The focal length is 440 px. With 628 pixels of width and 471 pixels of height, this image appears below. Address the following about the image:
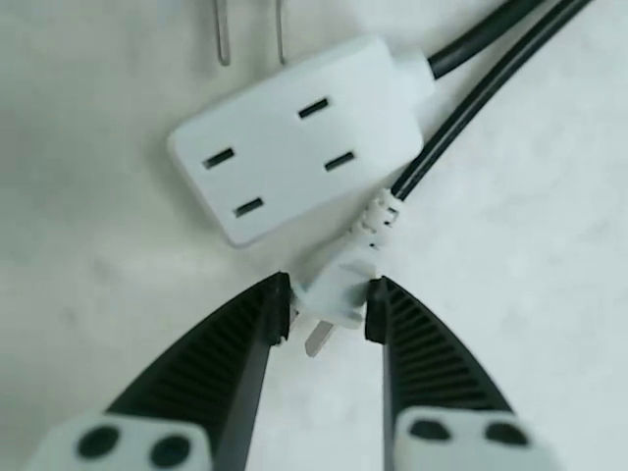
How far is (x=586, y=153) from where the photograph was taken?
125 millimetres

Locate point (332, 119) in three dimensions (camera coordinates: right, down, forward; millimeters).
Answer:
(2, -29, 110)

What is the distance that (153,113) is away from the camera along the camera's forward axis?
118 mm

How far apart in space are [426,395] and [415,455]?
0.02 metres

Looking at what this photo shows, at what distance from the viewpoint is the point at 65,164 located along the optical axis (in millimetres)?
125

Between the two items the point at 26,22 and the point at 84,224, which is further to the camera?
the point at 84,224

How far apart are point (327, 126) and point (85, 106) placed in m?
0.06

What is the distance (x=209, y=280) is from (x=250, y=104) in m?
0.06

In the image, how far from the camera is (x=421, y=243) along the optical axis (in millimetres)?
137

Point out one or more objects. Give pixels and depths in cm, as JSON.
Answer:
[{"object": "white outlet block", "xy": [299, 137], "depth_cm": 11.2}, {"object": "small white two-prong plug", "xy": [339, 280], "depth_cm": 13.1}]

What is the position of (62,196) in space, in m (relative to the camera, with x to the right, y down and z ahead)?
(-0.076, -0.011, 0.129)

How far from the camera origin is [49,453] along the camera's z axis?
0.07 m

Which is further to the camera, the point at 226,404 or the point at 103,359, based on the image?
the point at 103,359

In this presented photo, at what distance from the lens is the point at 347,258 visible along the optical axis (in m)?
0.13

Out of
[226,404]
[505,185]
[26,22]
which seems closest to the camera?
[226,404]

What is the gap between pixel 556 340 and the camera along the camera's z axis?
156mm

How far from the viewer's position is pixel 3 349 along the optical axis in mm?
155

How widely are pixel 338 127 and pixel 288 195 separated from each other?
0.075ft
